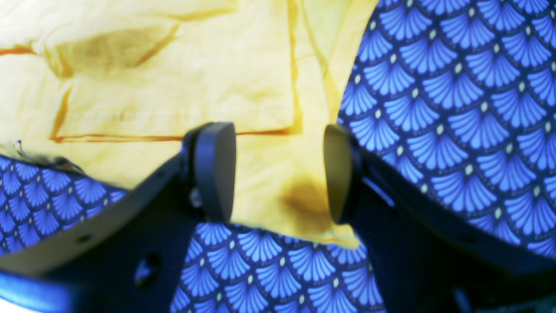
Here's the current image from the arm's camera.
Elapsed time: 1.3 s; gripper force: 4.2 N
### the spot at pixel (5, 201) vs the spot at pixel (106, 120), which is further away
The spot at pixel (5, 201)

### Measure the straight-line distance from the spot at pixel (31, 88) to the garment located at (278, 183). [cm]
Approx. 24.9 cm

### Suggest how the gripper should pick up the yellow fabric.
Pinch an edge gently and lift slowly.

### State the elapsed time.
The elapsed time is 1.3 s.

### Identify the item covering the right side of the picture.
It is a dark blue cloth with a white scallop pattern.

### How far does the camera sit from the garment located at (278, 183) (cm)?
Approx. 16.6 cm

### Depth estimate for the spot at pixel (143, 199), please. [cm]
Approx. 6.9 cm

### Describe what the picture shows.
A pale yellow piece of clothing lies partly folded on a dark blue cloth with a white scallop pattern, with two dark gripper fingers in the foreground.

